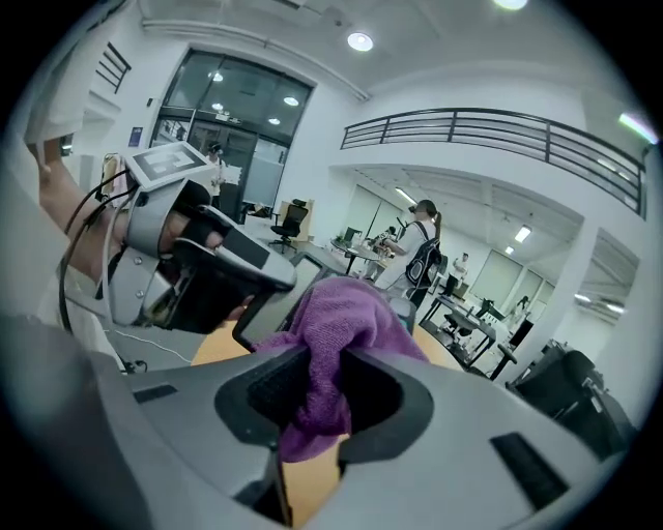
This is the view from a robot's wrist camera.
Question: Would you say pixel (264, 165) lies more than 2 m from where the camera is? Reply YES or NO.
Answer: YES.

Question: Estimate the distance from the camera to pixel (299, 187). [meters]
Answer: 4.01 m.

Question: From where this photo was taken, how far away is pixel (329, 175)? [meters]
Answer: 4.19 m.

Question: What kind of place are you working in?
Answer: You are in a bright, white-walled office or lab space with desks, chairs and a railed upper level.

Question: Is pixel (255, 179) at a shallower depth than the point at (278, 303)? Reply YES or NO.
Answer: NO.

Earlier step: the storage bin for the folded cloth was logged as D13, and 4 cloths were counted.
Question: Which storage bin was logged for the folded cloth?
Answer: Bin D13

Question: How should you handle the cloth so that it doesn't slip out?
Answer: Pinch a thick fold firmly and lift slowly.

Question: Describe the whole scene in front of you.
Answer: A purple cloth is held between gripper jaws, and on the left a person's arm is wearing or holding a second device with cables and a black-and-white patterned plate. Behind them is a bright room with desks, office chairs and several people, one of them wearing a cap and a backpack. A railed balcony runs along the upper right, and there are tall glass panels on the left.

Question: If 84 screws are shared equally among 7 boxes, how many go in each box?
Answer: Each box gets 12 screws.

